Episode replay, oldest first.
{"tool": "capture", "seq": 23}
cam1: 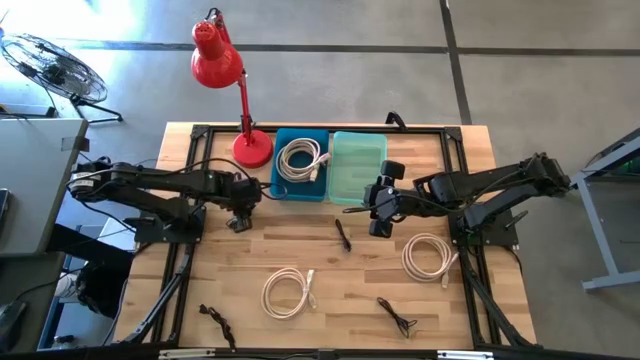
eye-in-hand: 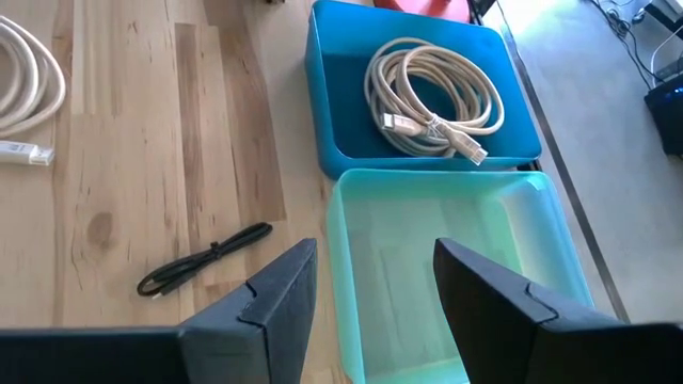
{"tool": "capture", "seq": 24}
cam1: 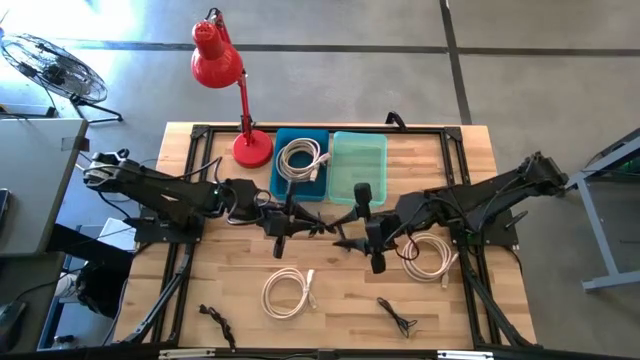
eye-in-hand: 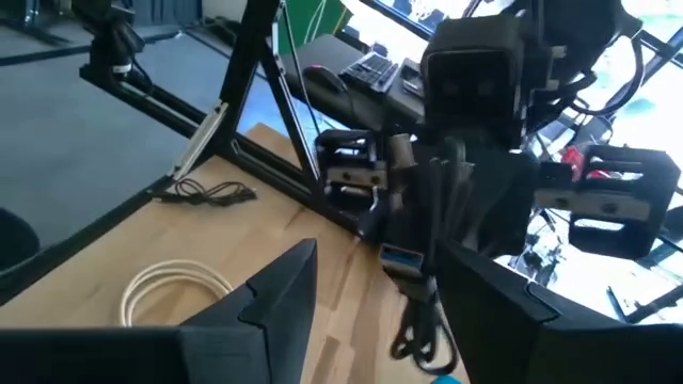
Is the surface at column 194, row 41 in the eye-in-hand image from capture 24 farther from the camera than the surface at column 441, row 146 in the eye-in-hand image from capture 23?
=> Yes.
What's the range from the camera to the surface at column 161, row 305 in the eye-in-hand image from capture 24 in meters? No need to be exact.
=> 0.40
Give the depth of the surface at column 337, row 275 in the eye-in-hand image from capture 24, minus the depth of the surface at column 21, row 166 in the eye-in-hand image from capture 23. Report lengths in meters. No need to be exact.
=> 0.29
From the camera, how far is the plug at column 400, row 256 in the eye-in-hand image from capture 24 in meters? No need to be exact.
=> 0.13
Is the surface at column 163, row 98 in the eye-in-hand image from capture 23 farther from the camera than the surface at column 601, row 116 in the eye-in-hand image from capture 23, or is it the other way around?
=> surface at column 601, row 116 in the eye-in-hand image from capture 23
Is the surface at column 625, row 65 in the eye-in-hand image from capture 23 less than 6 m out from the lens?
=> Yes.
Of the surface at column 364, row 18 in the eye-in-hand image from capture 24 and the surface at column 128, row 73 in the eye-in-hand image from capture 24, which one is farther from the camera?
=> surface at column 364, row 18 in the eye-in-hand image from capture 24
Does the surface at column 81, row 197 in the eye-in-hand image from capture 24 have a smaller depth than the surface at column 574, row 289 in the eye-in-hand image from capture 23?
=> No.
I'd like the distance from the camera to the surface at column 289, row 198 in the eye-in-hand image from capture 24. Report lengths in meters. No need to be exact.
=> 0.65
